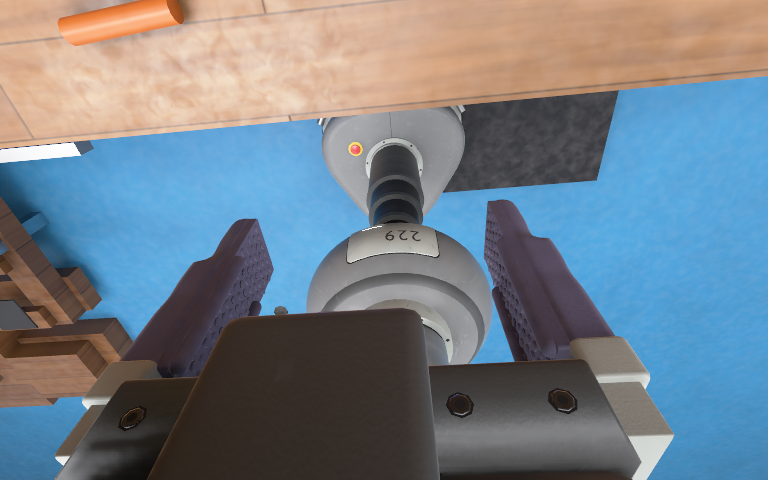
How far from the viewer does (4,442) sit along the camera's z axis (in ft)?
9.370

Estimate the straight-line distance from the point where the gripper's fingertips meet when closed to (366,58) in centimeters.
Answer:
47.2

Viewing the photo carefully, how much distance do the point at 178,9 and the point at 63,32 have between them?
0.158 metres

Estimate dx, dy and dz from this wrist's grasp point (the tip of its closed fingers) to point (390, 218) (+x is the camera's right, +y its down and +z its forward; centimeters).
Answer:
(2.0, -4.9, 69.7)

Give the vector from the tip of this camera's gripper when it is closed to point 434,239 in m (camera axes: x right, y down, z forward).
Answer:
(0.085, 0.000, 0.422)

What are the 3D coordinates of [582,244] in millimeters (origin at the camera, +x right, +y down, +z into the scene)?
(958, 22, 1761)

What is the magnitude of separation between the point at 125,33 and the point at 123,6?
34 mm

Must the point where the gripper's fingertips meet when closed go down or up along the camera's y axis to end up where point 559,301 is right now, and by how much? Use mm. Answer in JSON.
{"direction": "down", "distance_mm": 17}

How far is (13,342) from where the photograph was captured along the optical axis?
1.989 meters

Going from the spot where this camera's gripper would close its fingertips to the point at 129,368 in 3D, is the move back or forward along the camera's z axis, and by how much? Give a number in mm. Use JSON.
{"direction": "back", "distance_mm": 69}

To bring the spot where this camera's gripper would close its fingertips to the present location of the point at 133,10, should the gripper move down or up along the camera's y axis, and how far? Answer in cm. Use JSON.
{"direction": "up", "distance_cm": 30.4}

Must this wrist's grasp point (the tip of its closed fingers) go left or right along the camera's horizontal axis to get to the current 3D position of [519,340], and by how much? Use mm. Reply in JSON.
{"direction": "right", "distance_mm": 47}

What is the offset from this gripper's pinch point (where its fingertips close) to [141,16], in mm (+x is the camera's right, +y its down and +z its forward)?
(-320, -298, 330)

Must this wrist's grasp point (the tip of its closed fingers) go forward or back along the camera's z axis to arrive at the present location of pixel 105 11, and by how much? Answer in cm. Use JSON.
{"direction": "forward", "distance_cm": 33.1}

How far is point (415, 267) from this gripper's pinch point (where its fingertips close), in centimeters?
39.4

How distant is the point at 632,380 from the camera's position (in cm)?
7.6

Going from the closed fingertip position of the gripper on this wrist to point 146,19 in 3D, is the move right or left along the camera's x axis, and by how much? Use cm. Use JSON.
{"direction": "left", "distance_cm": 31.5}

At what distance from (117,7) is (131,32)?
3.0 cm

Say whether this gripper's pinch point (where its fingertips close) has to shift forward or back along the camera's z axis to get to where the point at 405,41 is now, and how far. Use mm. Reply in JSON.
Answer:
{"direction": "forward", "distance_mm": 374}

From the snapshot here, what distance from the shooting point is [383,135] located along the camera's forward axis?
1197mm
